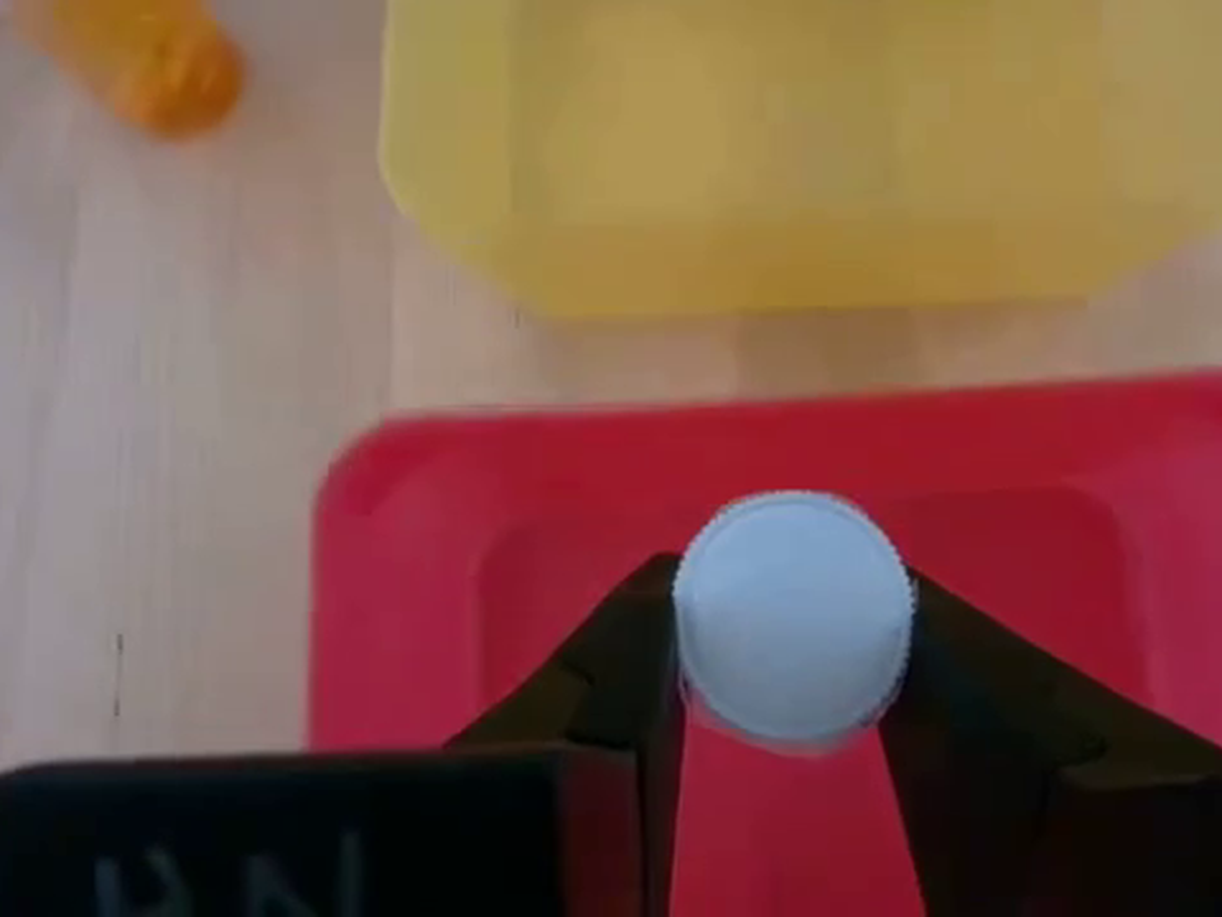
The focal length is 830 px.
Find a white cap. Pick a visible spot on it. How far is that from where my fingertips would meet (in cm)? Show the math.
Where the fingertips would meet: at (789, 612), depth ≈ 11.0 cm
White cap: at (793, 589), depth ≈ 8.8 cm
Forward = object depth − fingertip depth = 8.8 − 11.0 = -2.2 cm
Right of the fingertips ≈ -0.1 cm
Down from the fingertips ≈ -0.6 cm
Straight-line distance = √(forward² + right² + down²) = √((-2.2)² + (-0.1)² + (-0.6)²) = 2.3 cm
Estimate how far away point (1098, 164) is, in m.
0.227
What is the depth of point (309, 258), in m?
0.230
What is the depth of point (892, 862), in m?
0.194
